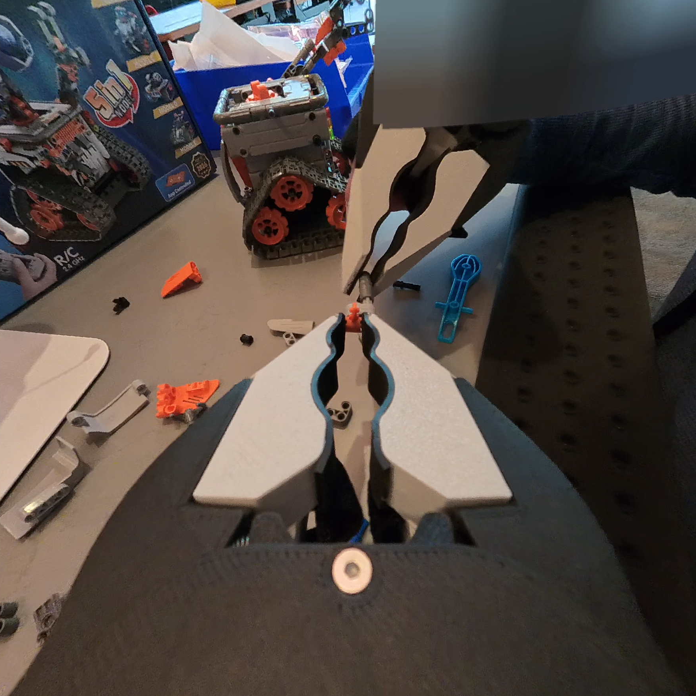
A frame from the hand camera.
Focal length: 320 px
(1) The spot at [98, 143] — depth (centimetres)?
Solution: About 33.9 cm
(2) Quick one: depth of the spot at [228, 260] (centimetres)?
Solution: About 33.8 cm
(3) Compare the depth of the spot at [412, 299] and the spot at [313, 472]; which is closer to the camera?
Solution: The spot at [313, 472]
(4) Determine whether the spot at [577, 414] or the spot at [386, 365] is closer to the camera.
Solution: The spot at [386, 365]
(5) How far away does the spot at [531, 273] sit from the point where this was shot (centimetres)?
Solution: About 24.2 cm
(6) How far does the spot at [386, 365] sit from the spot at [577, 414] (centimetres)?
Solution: About 13.9 cm
